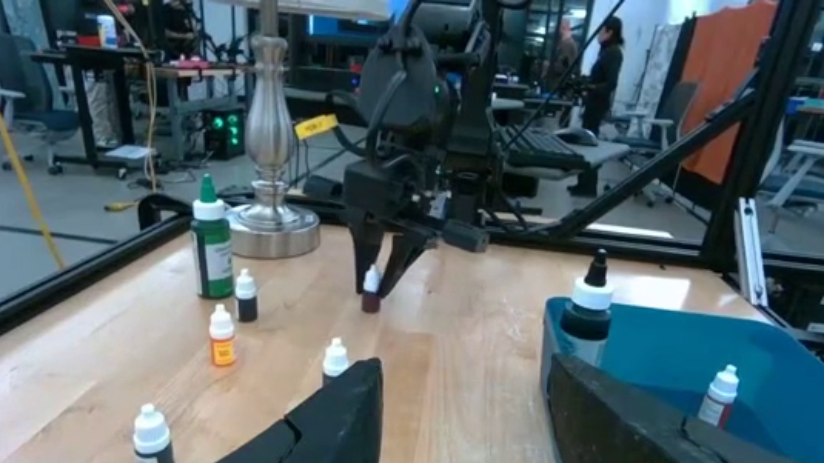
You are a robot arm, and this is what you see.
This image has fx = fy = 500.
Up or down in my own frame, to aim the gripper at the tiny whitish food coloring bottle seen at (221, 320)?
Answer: Down
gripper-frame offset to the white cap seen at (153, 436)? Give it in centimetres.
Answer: Left: 15.5 centimetres, down: 11.8 centimetres, forward: 13.0 centimetres
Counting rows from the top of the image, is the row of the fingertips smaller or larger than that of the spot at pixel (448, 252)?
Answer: Larger
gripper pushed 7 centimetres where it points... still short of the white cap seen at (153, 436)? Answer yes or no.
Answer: Yes
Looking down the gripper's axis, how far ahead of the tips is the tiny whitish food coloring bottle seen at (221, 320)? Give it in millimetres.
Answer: 254 millimetres
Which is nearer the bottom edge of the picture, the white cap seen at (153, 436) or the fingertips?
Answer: The white cap seen at (153, 436)
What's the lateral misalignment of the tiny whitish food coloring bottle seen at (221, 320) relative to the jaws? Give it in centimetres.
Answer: Left: 16.1 centimetres
